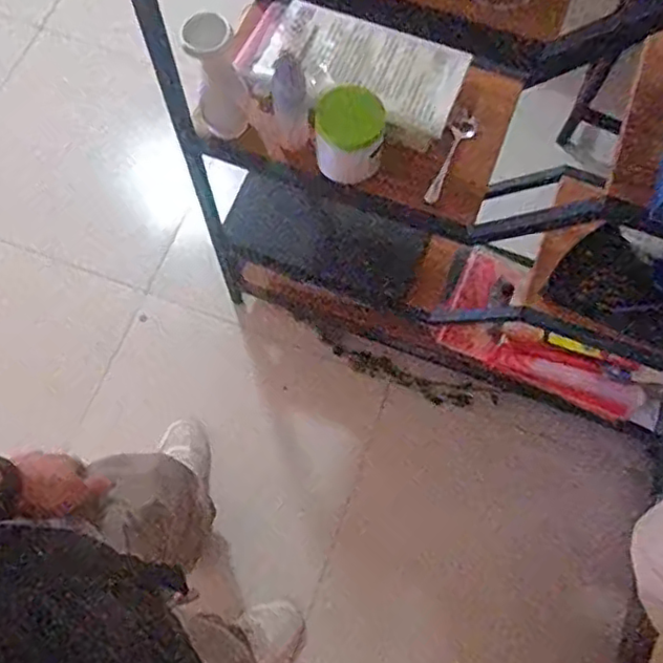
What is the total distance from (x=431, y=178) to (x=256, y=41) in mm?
331

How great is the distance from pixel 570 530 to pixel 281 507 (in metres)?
0.606

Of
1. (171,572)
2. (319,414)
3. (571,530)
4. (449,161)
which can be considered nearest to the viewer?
(171,572)

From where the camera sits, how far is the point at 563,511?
1363 mm

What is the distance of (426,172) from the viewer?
94.5 cm

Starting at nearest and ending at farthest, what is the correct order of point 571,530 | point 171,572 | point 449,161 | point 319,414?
1. point 171,572
2. point 449,161
3. point 571,530
4. point 319,414

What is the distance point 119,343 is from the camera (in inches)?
59.24

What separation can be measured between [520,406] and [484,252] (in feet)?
1.114

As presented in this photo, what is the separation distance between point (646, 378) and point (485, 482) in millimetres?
384

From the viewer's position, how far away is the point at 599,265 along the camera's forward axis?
1.033m

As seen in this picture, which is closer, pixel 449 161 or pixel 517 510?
pixel 449 161

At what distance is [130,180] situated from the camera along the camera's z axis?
166.6 centimetres

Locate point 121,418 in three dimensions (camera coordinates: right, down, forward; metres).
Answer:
(-0.466, 0.192, 1.484)

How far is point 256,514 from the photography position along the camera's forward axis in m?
1.486

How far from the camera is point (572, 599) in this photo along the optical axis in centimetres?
132.4

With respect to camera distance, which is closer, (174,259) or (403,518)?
(403,518)

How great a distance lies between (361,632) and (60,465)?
0.909 meters

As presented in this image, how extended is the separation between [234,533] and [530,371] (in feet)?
2.388

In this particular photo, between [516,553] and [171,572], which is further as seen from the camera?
[516,553]

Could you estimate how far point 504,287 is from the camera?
4.633 ft

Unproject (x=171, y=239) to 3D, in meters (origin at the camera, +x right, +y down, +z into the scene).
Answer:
(-0.389, -0.223, 1.629)

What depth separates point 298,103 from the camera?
887mm

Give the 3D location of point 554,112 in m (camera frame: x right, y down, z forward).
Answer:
(0.545, -0.535, 1.636)
